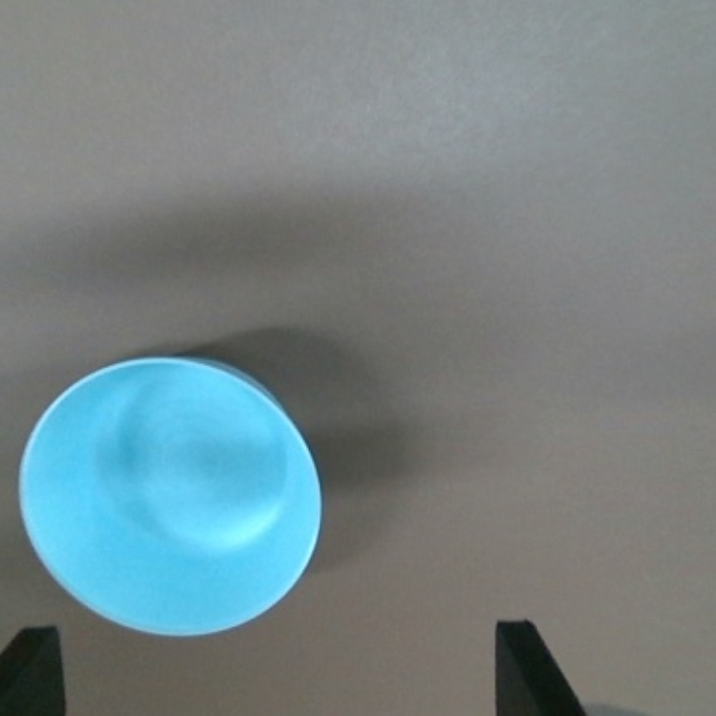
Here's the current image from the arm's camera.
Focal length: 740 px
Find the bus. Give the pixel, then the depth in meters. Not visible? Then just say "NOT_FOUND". NOT_FOUND
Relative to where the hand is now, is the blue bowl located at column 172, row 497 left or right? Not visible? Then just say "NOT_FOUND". Pretty sure it's left.
